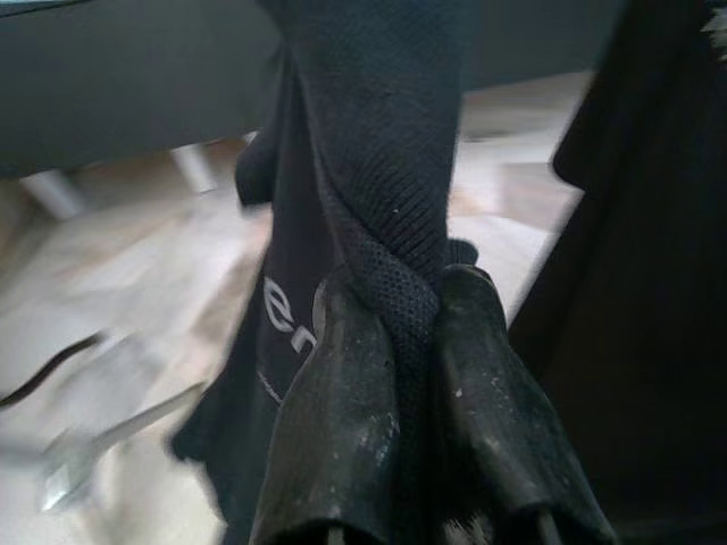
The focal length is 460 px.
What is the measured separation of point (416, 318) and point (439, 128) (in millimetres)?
31

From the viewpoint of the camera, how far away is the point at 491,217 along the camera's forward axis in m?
1.018

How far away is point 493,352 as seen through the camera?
6.3 cm

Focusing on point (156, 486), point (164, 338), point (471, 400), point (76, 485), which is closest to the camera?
point (471, 400)

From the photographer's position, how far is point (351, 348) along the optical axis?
6.3cm

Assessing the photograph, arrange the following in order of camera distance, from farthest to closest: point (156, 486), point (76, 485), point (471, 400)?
point (156, 486)
point (76, 485)
point (471, 400)

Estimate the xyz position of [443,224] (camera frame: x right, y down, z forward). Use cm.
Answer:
(1.4, -0.9, 7.5)

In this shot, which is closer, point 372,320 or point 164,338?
point 372,320

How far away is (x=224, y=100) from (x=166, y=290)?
438 mm

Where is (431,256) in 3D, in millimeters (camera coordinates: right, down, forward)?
(11, -3, 73)

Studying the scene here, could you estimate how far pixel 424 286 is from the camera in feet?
0.235

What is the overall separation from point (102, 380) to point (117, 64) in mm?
618

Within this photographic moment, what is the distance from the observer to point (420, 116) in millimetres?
72

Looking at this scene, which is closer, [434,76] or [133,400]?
[434,76]

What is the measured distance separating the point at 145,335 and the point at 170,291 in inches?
4.59

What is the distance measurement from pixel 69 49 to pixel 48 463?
74.9 centimetres

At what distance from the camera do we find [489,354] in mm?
63

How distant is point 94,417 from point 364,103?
973 millimetres

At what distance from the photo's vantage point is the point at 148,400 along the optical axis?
0.865 meters

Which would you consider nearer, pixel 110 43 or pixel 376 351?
pixel 376 351

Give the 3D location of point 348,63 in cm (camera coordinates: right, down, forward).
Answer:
(-0.2, -3.5, 7.4)

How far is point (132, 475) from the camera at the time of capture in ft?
2.563

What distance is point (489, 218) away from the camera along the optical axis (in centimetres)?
101.6
